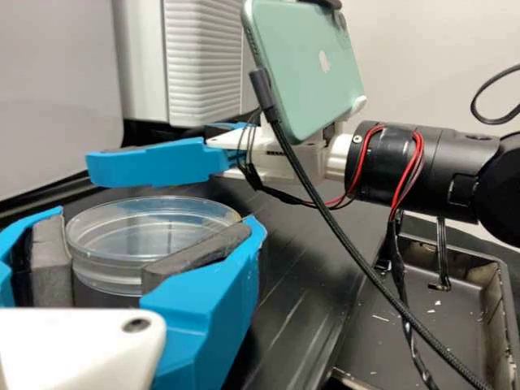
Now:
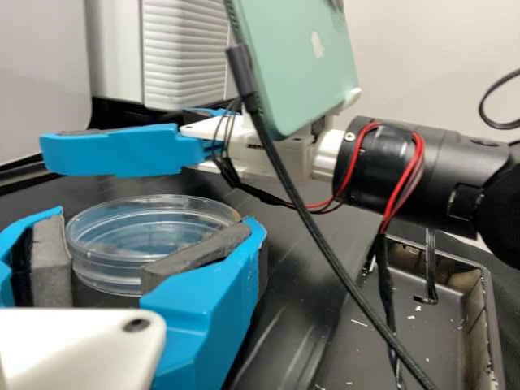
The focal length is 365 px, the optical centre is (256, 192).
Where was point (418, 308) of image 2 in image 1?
[438, 302]
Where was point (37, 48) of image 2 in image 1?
[76, 78]
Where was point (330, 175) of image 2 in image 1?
[341, 174]
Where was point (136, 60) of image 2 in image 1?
[161, 84]
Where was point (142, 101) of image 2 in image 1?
[167, 120]
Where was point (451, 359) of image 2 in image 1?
[472, 348]
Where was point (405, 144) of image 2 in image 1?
[406, 142]
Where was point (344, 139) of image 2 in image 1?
[353, 141]
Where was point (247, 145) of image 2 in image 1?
[266, 152]
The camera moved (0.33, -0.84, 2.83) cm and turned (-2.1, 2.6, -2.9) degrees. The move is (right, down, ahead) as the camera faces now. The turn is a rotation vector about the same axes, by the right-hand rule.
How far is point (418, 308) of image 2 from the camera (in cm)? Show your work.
Match in image 1: (438, 302)
Lens distortion: small
Without the rotation = (438, 302) rotated by (2.1, -2.6, 2.9) degrees = (411, 294)
Shift in y = 294 - 308 = -14 px
Pixels from centre = 294 - 192 = 102 px
Depth = (focal length * move down - pixels from centre * move ahead) / shift = (365 * (-0.84) - 102 * 2.83) / (-14) = (-306.6 - 288.66) / (-14) = -595.26 / (-14) = 42.5 cm
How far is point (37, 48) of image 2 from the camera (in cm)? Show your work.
Match in image 1: (76, 78)
Lens distortion: small
Without the rotation = (76, 78) rotated by (2.1, -2.6, 2.9) degrees = (59, 50)
Shift in x = 59 - 37 = 22 px
Pixels from centre = 59 - 256 = -197 px
Depth = (focal length * move right - pixels from centre * move ahead) / shift = (365 * 0.33 - (-197) * 2.83) / 22 = (120.45 - (-557.51)) / 22 = 677.96 / 22 = 30.8 cm
